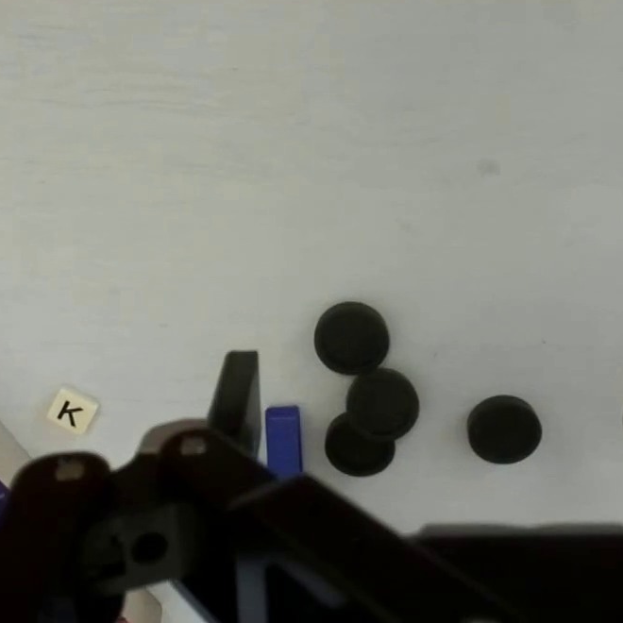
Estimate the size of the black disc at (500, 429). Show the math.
Physical size ≈ 3.0 cm
Opposite edges: (467, 429), (541, 429)
Apparent size = 541 − 467 = 74 px
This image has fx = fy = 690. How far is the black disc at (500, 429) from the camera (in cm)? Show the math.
Distance = focal length × physical size ÷ apparent size = 690 × 3.0 ÷ 74 = 28.0 cm
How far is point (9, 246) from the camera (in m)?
0.29
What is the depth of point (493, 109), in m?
0.26
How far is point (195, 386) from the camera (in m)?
0.31
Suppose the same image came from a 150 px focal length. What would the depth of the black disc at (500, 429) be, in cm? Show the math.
Distance = focal length × physical size ÷ apparent size = 150 × 3.0 ÷ 74 = 6.1 cm
